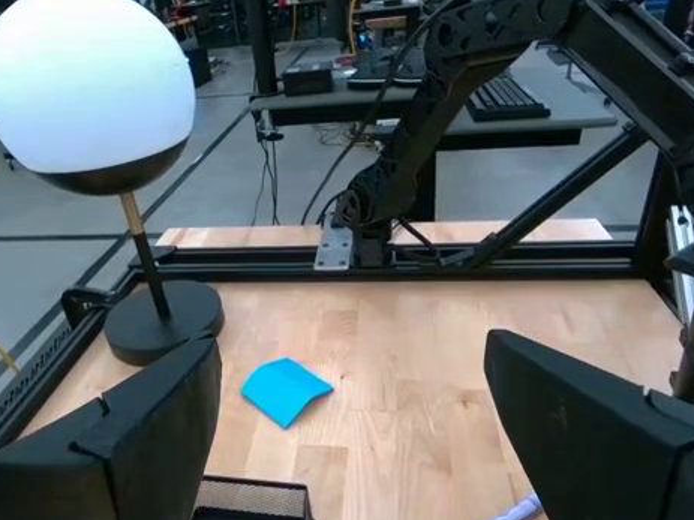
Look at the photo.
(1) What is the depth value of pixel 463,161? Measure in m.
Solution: 3.464 meters
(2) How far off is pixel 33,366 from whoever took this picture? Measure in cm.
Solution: 57.1 centimeters
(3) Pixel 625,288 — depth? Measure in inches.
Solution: 26.6 inches
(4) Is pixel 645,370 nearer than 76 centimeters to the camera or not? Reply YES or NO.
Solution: YES
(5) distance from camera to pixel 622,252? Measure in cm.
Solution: 72.3 centimeters
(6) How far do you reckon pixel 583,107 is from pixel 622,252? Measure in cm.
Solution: 59.5 centimeters
